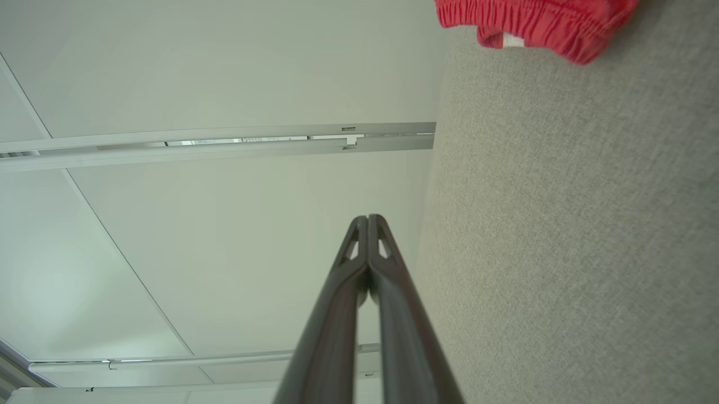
Depth of the point at (126, 372) from the viewer? (in centimetres) No need to be exact.
Answer: 106
How much greater is the camera distance to the point at (228, 46) than to the point at (586, 129)? (in centimetres) No need to be exact.
Answer: 36
How much distance separates the camera from the point at (431, 280)? (in centimetres) No need to be exact.
Answer: 44
